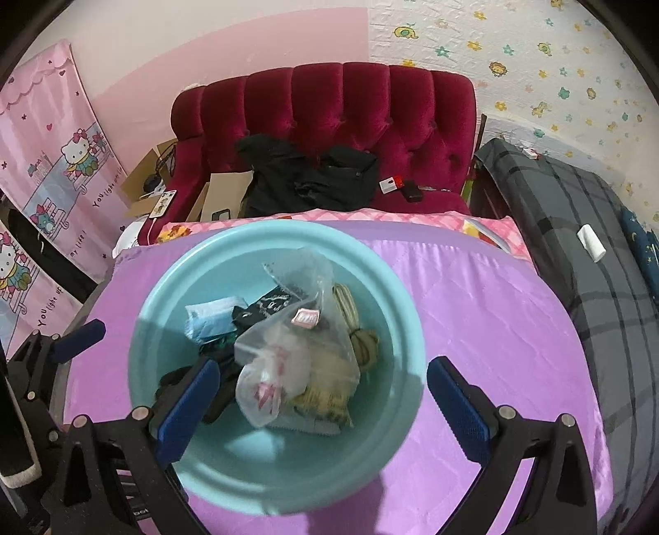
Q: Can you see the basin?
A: yes
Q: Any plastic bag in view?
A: yes
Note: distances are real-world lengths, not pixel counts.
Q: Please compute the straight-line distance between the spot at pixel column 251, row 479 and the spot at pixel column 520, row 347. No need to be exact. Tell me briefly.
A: Around 33 cm, point to point.
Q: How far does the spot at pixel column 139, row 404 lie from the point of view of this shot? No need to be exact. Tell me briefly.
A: Close to 16 cm.
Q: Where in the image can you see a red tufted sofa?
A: column 350, row 107
